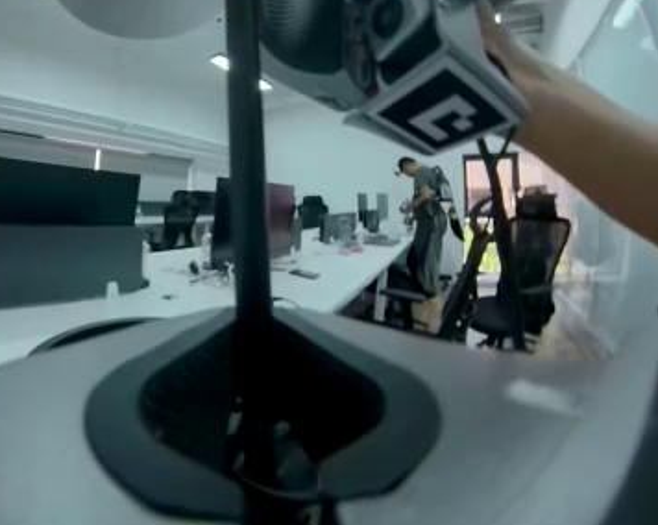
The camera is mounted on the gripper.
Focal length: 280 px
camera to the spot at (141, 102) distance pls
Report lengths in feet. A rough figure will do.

11

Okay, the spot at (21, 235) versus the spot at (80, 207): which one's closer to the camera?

spot at (21, 235)

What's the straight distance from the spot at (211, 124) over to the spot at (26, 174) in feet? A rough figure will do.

16

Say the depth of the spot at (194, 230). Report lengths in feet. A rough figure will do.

11

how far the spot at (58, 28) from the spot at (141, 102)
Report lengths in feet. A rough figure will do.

6

